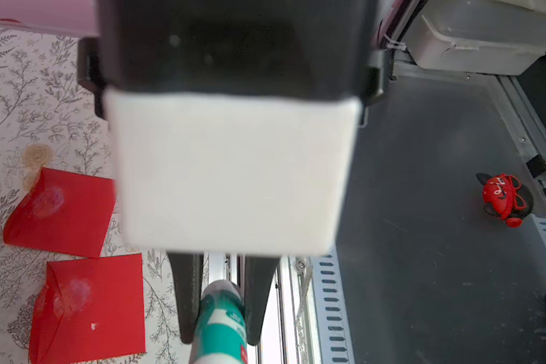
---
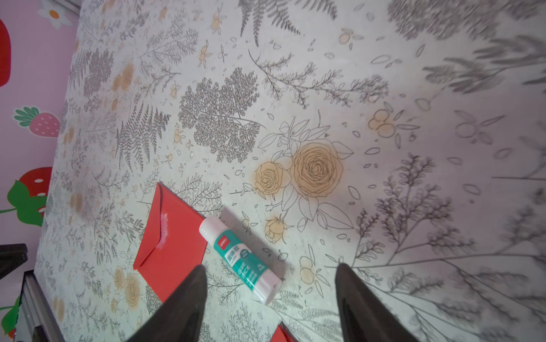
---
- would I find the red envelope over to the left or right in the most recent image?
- left
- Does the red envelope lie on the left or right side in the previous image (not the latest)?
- left
